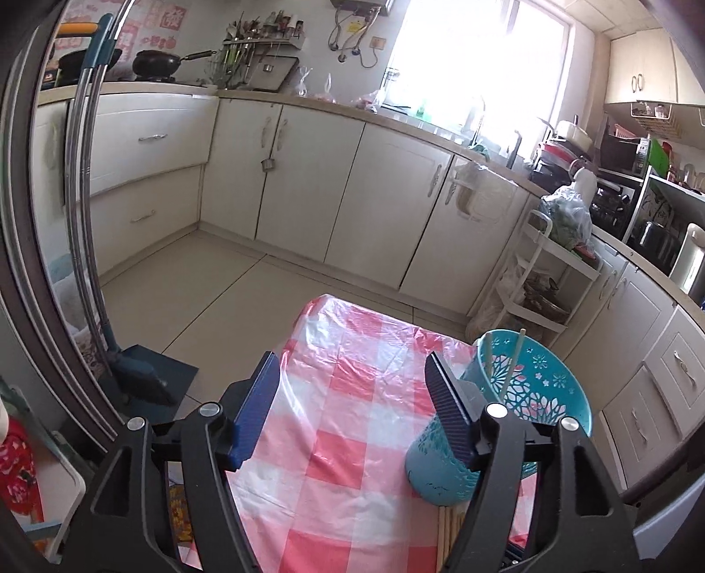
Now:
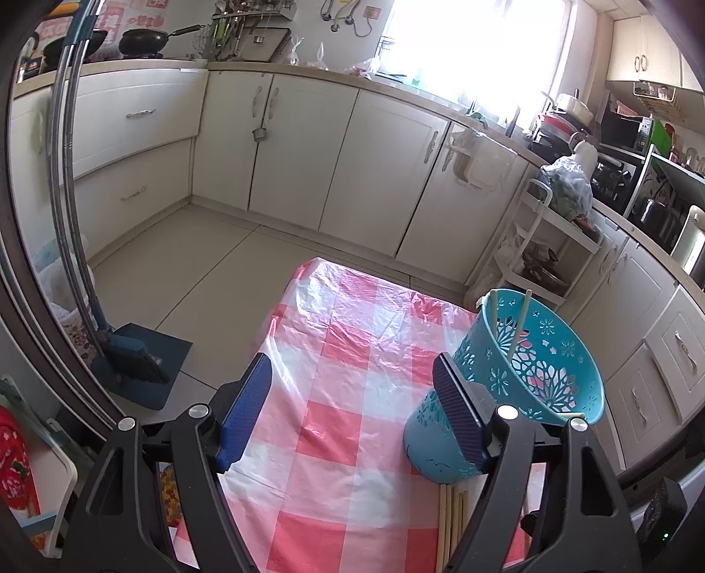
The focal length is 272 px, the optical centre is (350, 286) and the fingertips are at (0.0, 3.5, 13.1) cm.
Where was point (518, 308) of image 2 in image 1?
[513, 346]
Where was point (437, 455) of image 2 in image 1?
[436, 479]
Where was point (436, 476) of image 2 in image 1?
[435, 499]
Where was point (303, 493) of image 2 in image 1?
[312, 513]
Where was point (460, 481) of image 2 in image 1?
[457, 504]
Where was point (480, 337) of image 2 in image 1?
[476, 376]
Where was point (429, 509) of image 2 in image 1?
[429, 529]
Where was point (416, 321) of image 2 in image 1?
[419, 356]
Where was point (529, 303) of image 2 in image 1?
[523, 340]
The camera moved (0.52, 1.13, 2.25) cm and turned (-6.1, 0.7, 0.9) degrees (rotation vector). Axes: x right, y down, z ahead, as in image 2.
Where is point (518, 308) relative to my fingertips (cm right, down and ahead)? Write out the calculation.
Match in image 1: (513, 346)
Lens distortion: too large to triangulate
Estimated depth ≈ 20.4 cm
Right of the camera ≈ 14.7 cm
Down from the camera ≈ 1.9 cm
Offset = (right, down, depth) − fingertips = (14.7, 1.9, 20.4) − (0.0, 3.5, 13.1) = (14.7, -1.6, 7.3) cm
Is that point where the fingertips would close? no
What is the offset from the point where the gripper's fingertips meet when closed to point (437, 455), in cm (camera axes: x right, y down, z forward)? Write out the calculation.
Match in image 1: (436, 479)
Lens distortion: too large to triangulate
Estimated depth ≈ 18.3 cm
Right of the camera ≈ 7.1 cm
Down from the camera ≈ 13.9 cm
Offset = (right, down, depth) − fingertips = (7.1, 13.9, 18.3) − (0.0, 3.5, 13.1) = (7.1, 10.4, 5.2) cm
Is that point where the fingertips would close? no
